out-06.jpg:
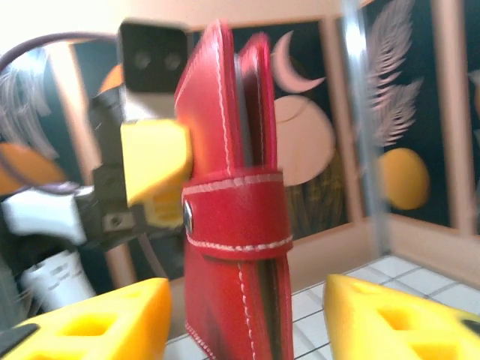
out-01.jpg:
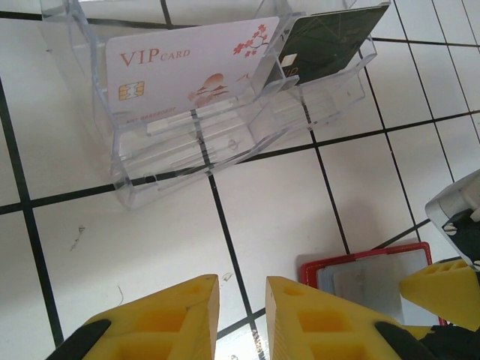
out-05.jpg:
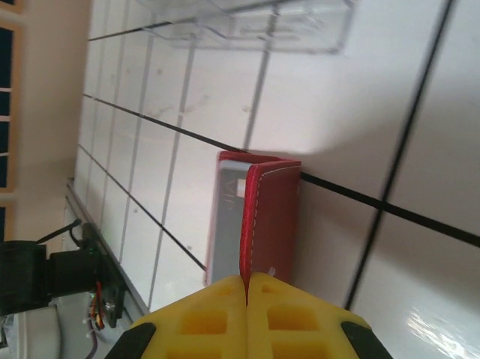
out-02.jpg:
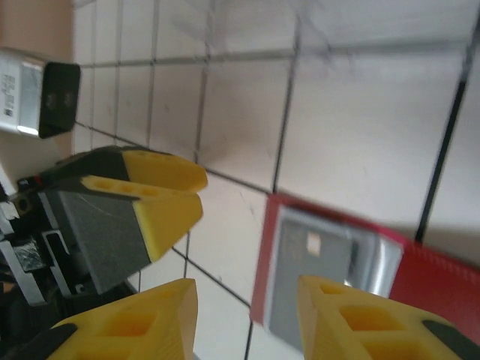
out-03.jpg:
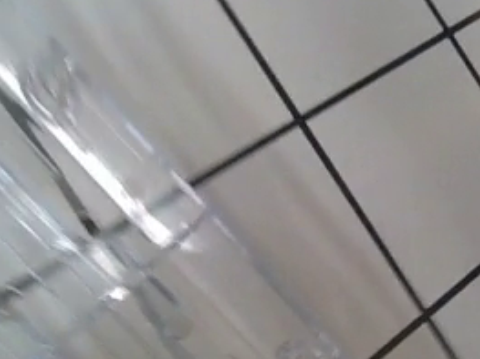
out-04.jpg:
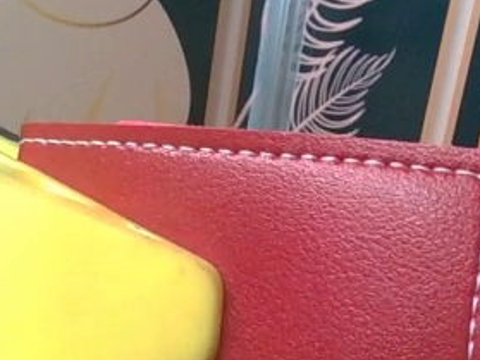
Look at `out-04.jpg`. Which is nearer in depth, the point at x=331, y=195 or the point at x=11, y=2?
It looks like the point at x=331, y=195 is nearer.

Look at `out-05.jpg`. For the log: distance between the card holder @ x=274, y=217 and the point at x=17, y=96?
0.647 m or so.

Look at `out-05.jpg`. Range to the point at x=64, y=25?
It's 0.572 m away.

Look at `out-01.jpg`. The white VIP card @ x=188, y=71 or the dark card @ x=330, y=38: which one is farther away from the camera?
The dark card, it's more distant.

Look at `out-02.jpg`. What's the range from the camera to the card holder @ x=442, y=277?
About 0.141 m from the camera.

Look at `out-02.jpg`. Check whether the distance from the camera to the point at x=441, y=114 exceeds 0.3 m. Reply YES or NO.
NO

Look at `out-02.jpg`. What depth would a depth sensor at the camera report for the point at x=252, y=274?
The camera is 0.245 m from the point at x=252, y=274.

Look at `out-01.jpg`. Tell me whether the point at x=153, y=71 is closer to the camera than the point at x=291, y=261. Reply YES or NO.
YES

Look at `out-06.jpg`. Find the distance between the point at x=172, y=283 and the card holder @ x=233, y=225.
It's about 0.760 m.

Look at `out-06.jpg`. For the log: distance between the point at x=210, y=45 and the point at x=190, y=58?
It comes to 0.117 m.

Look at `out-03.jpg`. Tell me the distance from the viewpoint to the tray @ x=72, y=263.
That's 0.257 m.

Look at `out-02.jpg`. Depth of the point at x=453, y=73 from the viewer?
Around 0.139 m.

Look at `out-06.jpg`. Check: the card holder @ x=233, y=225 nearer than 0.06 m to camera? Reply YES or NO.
NO

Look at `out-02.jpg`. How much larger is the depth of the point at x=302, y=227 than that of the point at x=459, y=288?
Around 0.053 m, I think.

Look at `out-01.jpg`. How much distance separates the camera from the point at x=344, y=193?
0.249 m.

